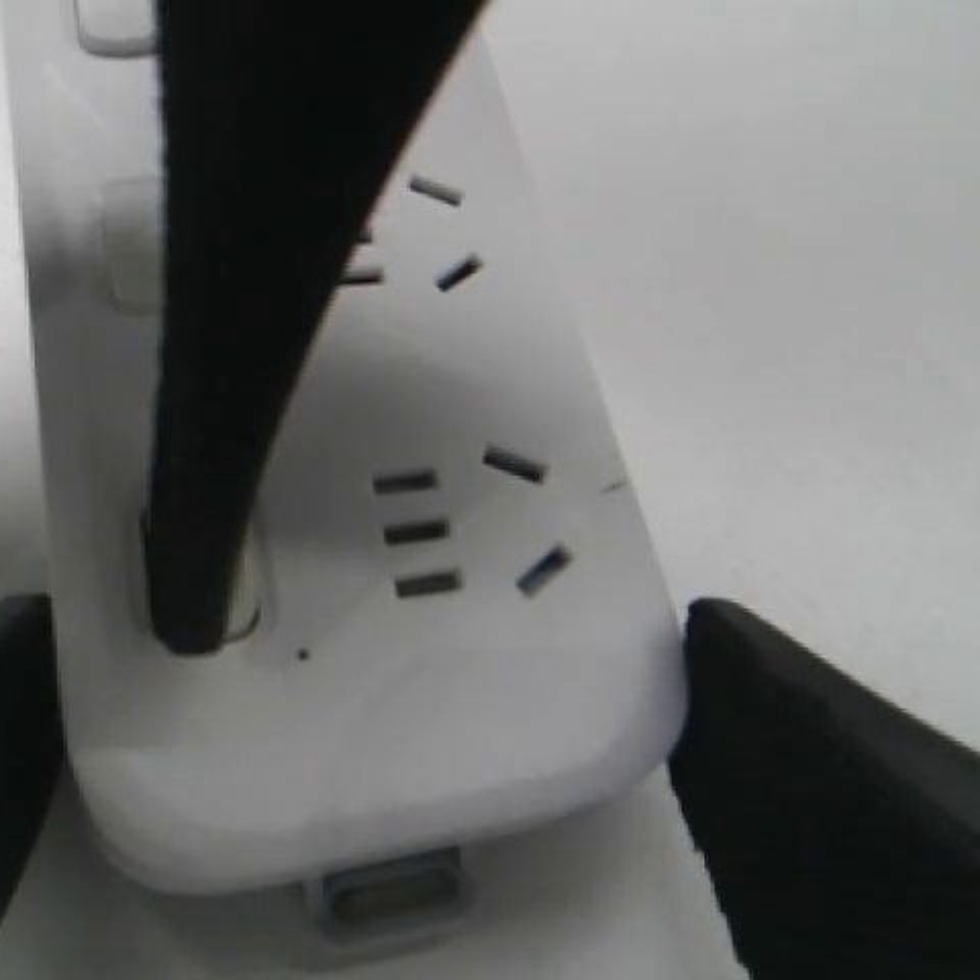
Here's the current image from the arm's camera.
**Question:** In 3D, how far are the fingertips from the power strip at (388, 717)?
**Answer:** 15 mm

